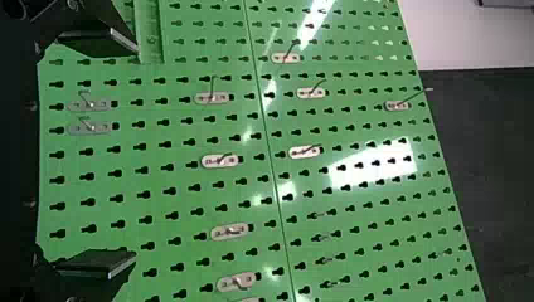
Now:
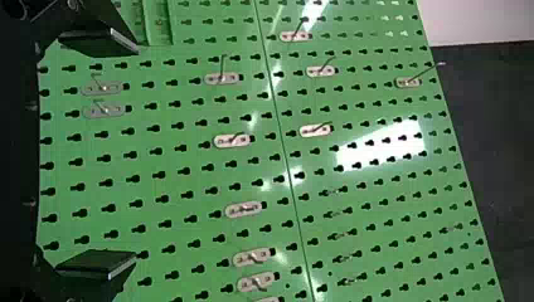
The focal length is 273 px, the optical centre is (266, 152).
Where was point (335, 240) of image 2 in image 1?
[323, 265]
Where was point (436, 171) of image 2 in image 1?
[425, 195]
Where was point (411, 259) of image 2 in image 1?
[400, 285]
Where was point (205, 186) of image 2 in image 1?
[191, 207]
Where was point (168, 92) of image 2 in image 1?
[157, 110]
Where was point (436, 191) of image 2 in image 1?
[425, 215]
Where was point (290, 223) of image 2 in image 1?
[277, 246]
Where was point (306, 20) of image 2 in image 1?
[298, 43]
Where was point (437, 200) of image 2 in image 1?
[426, 224]
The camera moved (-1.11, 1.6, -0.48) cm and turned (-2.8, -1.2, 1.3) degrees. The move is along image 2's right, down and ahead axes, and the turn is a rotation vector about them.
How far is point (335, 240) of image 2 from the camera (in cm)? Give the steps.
Match in image 1: (323, 265)
Lens distortion: small
Without the rotation = (323, 265) rotated by (2.8, 1.2, -1.3) degrees = (330, 249)
Shift in y = 249 − 240 = 9 px, too small to triangulate
Depth ≈ 56.7 cm
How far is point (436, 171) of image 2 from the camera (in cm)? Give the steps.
Match in image 1: (425, 195)
Lens distortion: small
Without the rotation = (425, 195) rotated by (2.8, 1.2, -1.3) degrees = (433, 178)
Shift in y = 178 − 171 = 7 px, too small to triangulate
Depth ≈ 66.1 cm
